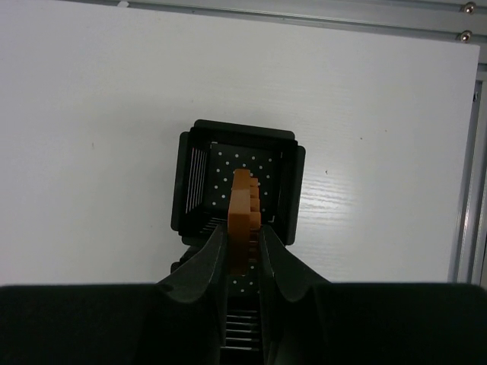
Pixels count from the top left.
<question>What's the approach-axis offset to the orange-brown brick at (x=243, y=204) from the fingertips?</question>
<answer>0.2 in from the fingertips.</answer>
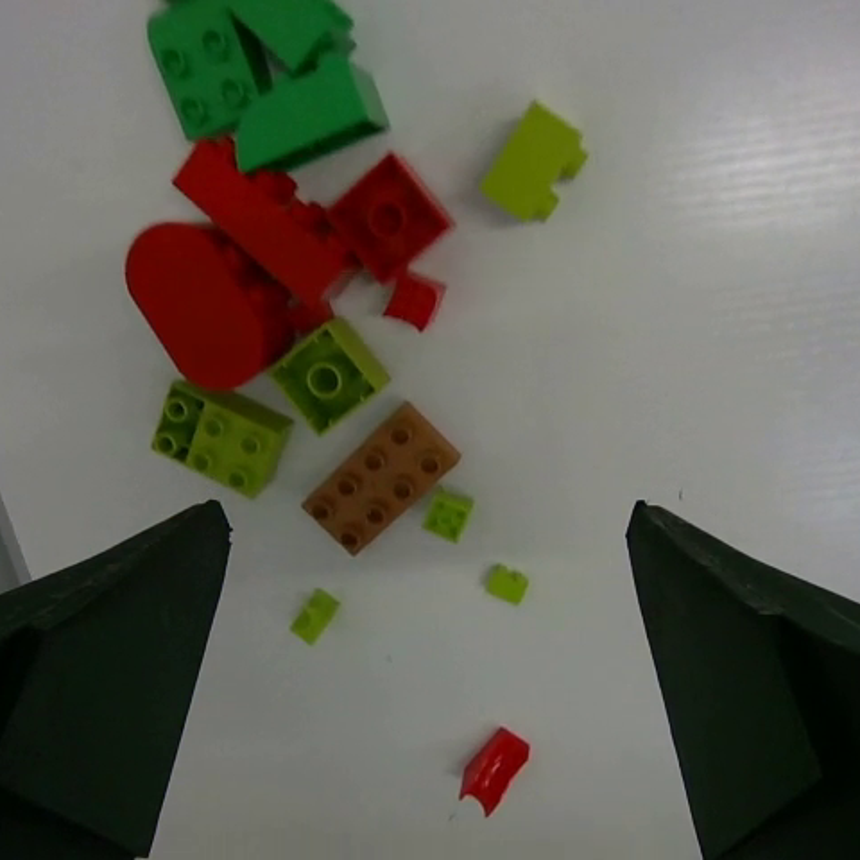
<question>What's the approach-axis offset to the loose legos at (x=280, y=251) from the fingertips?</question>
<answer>4.7 in from the fingertips.</answer>
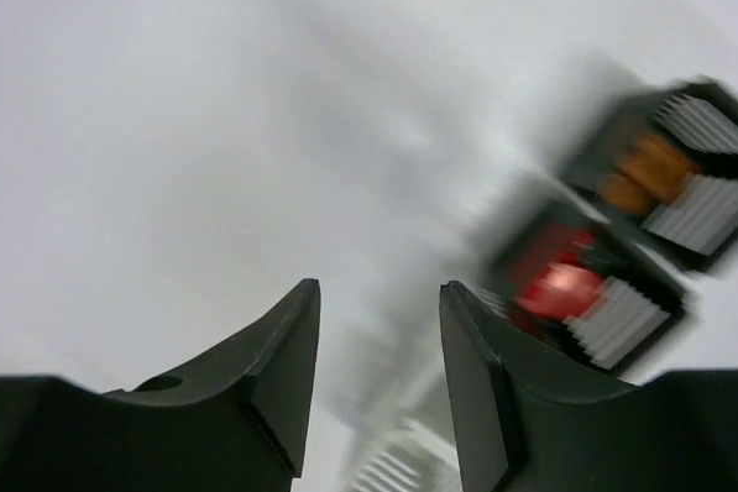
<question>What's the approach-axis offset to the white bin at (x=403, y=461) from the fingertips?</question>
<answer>1.2 in from the fingertips.</answer>
